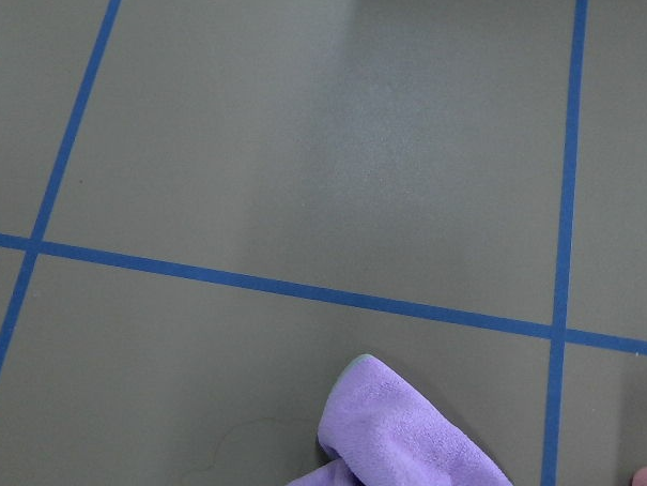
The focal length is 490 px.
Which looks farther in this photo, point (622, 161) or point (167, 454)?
point (622, 161)

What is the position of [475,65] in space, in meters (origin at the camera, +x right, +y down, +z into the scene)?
(0.126, -0.146, 0.408)

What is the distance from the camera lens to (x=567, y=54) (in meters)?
0.408

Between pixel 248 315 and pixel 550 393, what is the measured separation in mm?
222

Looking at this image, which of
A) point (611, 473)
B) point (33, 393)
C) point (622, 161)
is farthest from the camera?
point (622, 161)

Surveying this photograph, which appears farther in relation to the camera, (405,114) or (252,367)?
(405,114)

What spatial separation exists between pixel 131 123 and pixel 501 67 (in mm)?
306

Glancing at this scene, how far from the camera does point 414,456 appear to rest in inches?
12.01

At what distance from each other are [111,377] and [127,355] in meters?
0.018

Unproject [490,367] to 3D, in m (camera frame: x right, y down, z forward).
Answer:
(0.119, 0.089, 0.352)

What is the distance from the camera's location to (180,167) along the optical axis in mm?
394

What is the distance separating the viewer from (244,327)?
363 mm

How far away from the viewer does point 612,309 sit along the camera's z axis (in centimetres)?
35.9

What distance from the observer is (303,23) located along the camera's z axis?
0.422m

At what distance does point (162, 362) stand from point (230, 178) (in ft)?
0.484

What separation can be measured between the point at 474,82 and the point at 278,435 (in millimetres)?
313

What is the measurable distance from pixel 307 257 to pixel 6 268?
0.752 ft

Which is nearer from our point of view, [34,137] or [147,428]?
[147,428]

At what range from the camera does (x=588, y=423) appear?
341mm

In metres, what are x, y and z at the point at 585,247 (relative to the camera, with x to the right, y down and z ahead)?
(0.197, 0.004, 0.370)

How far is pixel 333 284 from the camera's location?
1.210 ft

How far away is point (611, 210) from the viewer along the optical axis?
376mm

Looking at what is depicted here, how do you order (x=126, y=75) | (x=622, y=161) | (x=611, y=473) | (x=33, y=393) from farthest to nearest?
(x=126, y=75), (x=622, y=161), (x=33, y=393), (x=611, y=473)
